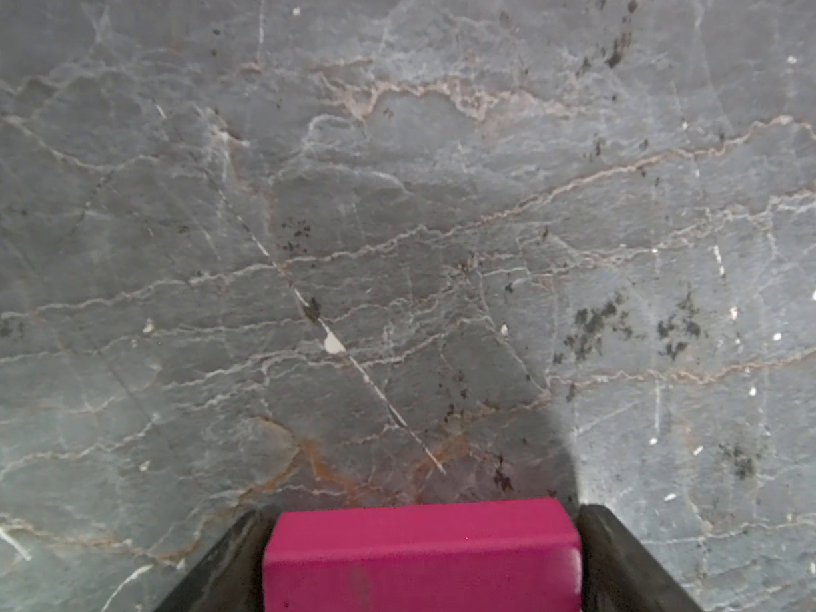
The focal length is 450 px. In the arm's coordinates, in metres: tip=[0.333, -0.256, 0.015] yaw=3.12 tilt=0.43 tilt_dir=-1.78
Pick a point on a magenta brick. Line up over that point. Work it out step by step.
Magenta brick: pixel (422, 601)
Spot straight below the gripper: (423, 543)
Offset right in the picture: about -0.001 m
Offset up in the picture: about -0.003 m
Picture right, in the arm's axes = (cos(yaw), sin(yaw)) = (cos(3.12), sin(3.12)) = (-1.000, 0.022)
Picture up, in the arm's axes = (-sin(yaw), cos(yaw)) = (-0.022, -1.000)
Move = offset right * picture right + offset up * picture up = -0.001 * (-1.000, 0.022) + (-0.003) * (-0.022, -1.000) = (0.001, 0.003) m
Target = tip + move = (0.333, -0.256) + (0.001, 0.003) = (0.334, -0.253) m
Distance to move = sqrt(0.001^2 + 0.003^2) = 0.003 m
Lined up already (within 0.02 m)? 0.003 < 0.02, so yes
